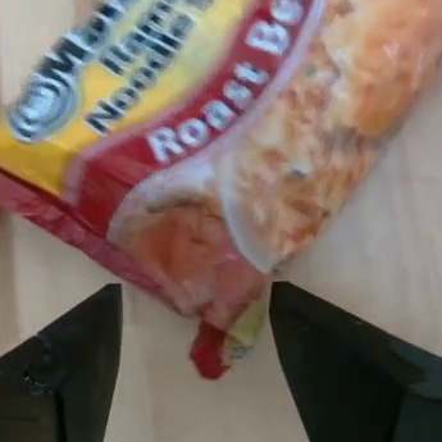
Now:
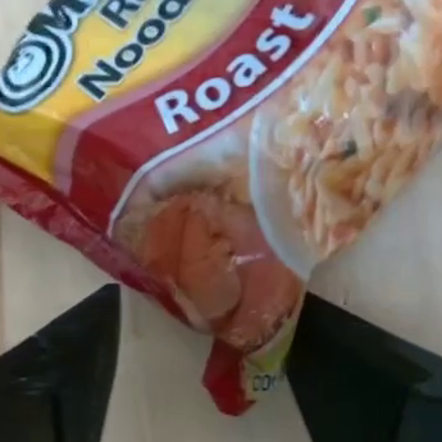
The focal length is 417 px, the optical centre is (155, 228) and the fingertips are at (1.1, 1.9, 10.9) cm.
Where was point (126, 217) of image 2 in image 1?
[124, 225]
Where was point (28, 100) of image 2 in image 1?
[42, 132]
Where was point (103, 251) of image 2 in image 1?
[105, 253]
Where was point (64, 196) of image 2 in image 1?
[72, 209]
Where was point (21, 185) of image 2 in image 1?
[35, 200]
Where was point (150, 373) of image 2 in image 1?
[147, 352]
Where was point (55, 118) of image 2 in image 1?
[65, 148]
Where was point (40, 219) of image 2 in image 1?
[52, 228]
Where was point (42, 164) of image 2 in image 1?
[54, 183]
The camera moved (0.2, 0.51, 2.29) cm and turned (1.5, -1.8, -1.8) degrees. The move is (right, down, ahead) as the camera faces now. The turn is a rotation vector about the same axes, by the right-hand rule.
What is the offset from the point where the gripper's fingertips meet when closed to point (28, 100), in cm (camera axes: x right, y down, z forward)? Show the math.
Same point in image 1: (42, 132)
Lens distortion: small
Without the rotation = (42, 132) rotated by (-1.5, 1.8, 1.8) degrees = (59, 141)
Shift in y = 141 - 100 = 41 px
Pixels from centre = 141 - 228 = -87 px
Depth = (focal length * move down - pixels from centre * move ahead) / shift = (417 * 0.51 - (-87) * 2.29) / 41 = (212.67 - (-199.23)) / 41 = 411.9 / 41 = 10.0 cm
Right of the camera = (x - centre x) * depth / focal length = (28 - 155) * 10.0 / 417 = -3.0 cm
Down from the camera = (y - centre y) * depth / focal length = (100 - 228) * 10.0 / 417 = -3.1 cm
From the fingertips = (right, down, depth) - fingertips = (-3.0, -3.1, 10.0) - (1.1, 1.9, 10.9) = (-4.1, -5.0, -0.9) cm
Between the fingers? no
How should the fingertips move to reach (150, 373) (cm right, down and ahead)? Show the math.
Same point in image 1: (147, 352)
Lens distortion: small
Without the rotation = (147, 352) rotated by (-1.5, 1.8, 1.8) degrees = (156, 364)
Shift in y = 364 - 373 = -9 px, too small to triangulate
Estimated depth ~ 11.8 cm
Right of the camera = (x - centre x) * depth / focal length = (150 - 155) * 11.8 / 417 = -0.1 cm
Down from the camera = (y - centre y) * depth / focal length = (373 - 228) * 11.8 / 417 = 4.1 cm
From the fingertips = (right, down, depth) - fingertips = (-0.1, 4.1, 11.8) - (1.1, 1.9, 10.9) = (-1.2, 2.2, 0.9) cm
Between the fingers? no
